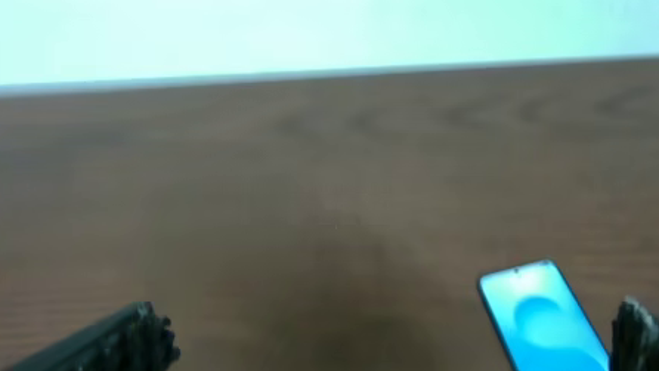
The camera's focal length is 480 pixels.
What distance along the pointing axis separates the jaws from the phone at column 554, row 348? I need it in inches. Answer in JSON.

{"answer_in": 8}

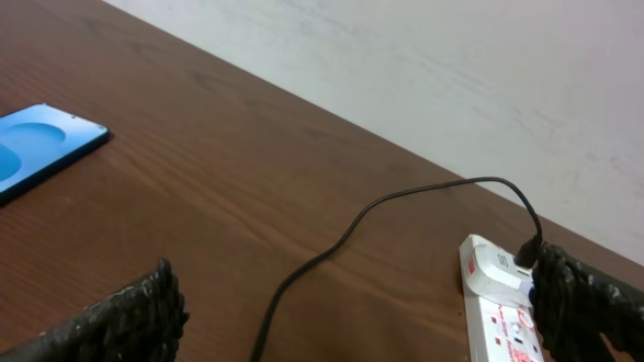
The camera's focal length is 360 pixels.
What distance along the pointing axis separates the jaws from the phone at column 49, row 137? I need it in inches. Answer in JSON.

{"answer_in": 9}

